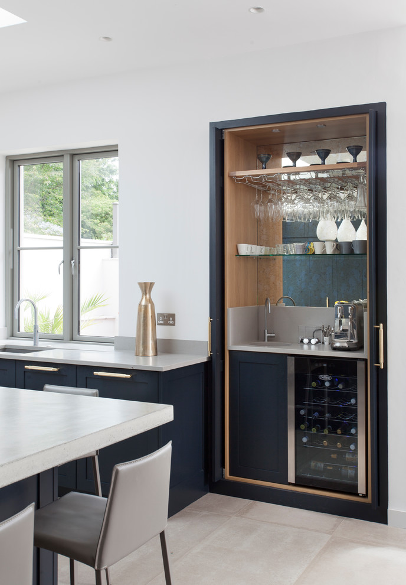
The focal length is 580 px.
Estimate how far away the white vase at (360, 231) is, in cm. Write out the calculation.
Opposite edges: (362, 219), (361, 240)
Physical size ≈ 13.2 cm
Apparent size = √((362 − 361)² + (240 − 219)²) = 21 px
Distance = focal length × physical size ÷ apparent size = 580 × 13.2 ÷ 21 = 364.6 cm
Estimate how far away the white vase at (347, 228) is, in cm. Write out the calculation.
Opposite edges: (346, 218), (346, 241)
Physical size ≈ 15.0 cm
Apparent size = 241 − 218 = 23 px
Distance = focal length × physical size ÷ apparent size = 580 × 15.0 ÷ 23 = 378.3 cm
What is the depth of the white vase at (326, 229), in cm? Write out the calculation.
Opposite edges: (326, 219), (326, 241)
Physical size ≈ 14.2 cm
Apparent size = 241 − 219 = 22 px
Distance = focal length × physical size ÷ apparent size = 580 × 14.2 ÷ 22 = 374.4 cm
